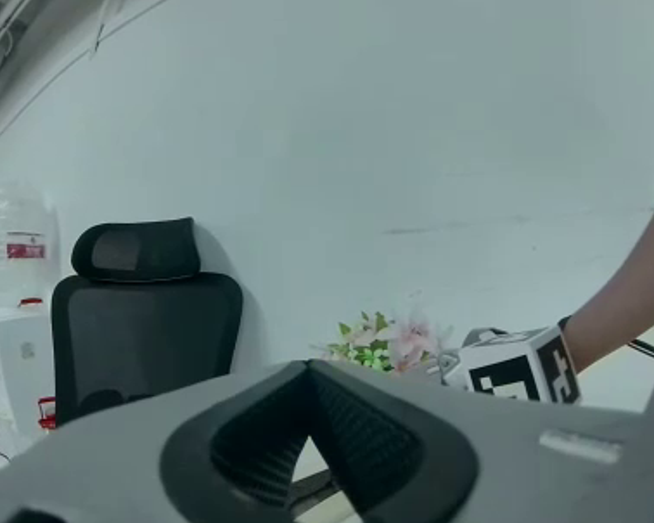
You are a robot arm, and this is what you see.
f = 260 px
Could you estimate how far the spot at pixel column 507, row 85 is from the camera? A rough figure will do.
The spot at pixel column 507, row 85 appears at a camera distance of 49 centimetres.
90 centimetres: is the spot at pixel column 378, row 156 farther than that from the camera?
no
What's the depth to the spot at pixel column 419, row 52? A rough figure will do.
The distance from the camera to the spot at pixel column 419, row 52 is 52 centimetres.
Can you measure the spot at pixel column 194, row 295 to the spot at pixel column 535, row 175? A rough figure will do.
The 3D distance between the spot at pixel column 194, row 295 and the spot at pixel column 535, row 175 comes to 82 centimetres.
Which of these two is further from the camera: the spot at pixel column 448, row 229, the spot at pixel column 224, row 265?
Depth comparison of the spot at pixel column 448, row 229 and the spot at pixel column 224, row 265: the farther is the spot at pixel column 224, row 265.
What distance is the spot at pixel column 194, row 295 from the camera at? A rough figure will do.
In this image, the depth of the spot at pixel column 194, row 295 is roughly 56 centimetres.
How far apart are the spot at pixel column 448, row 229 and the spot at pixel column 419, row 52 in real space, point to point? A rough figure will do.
The spot at pixel column 448, row 229 and the spot at pixel column 419, row 52 are 44 centimetres apart.
